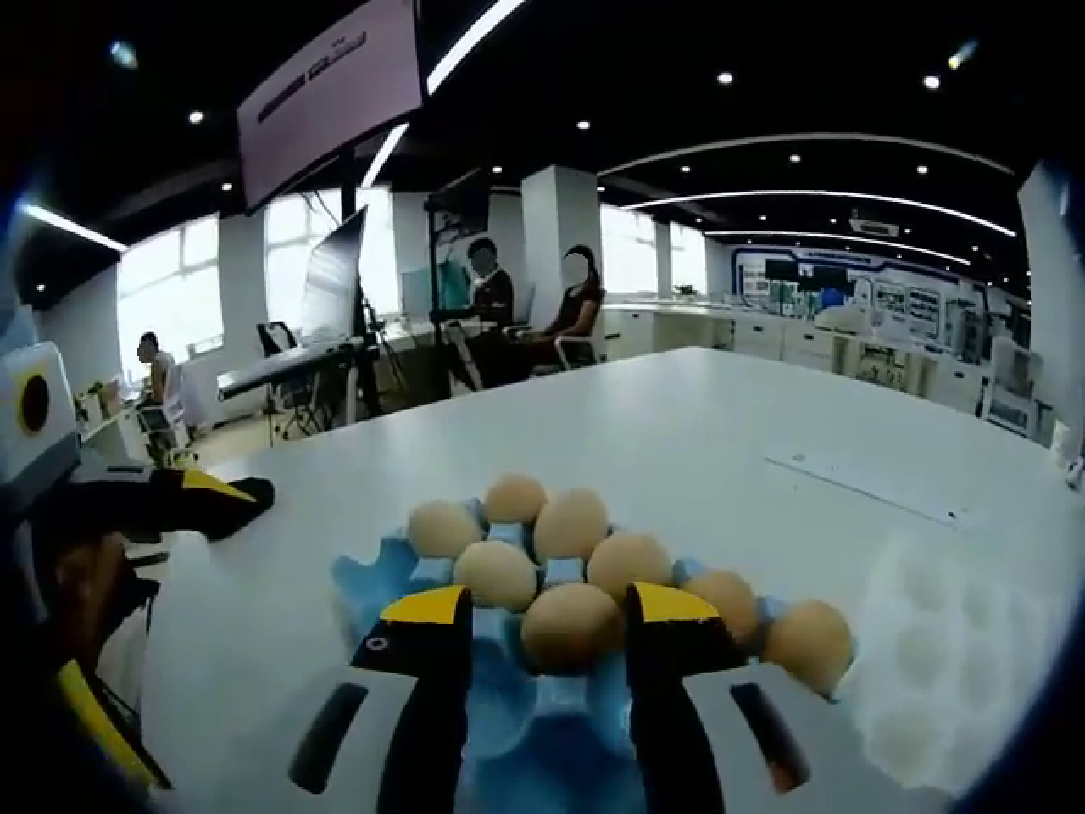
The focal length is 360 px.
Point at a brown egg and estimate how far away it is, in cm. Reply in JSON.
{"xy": [570, 526], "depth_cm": 18.0}
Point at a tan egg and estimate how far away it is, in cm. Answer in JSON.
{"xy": [570, 623], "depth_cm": 11.6}
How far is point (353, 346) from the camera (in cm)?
51.3
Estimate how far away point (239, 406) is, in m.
3.21
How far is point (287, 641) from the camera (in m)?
0.14
